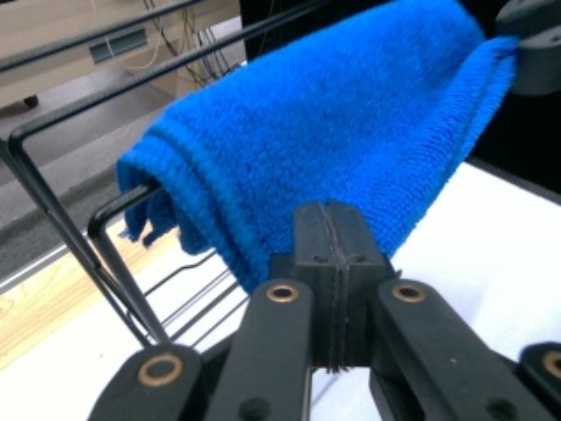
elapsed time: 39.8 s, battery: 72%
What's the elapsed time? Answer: 39.8 s
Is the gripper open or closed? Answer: The gripper looks closed.
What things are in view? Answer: Blue cloth, black wire rack, white surface, cables, gripper
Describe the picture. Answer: A black gripper reaches toward a blue cloth draped over a black wire rack on a white surface, with cables in the background.
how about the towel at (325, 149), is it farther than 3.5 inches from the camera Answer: Yes
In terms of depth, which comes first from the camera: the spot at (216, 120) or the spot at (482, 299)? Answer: The spot at (216, 120)
